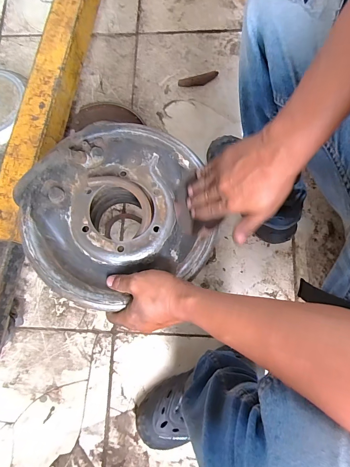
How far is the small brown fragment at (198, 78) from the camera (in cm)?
79.4
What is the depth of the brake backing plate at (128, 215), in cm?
41.2
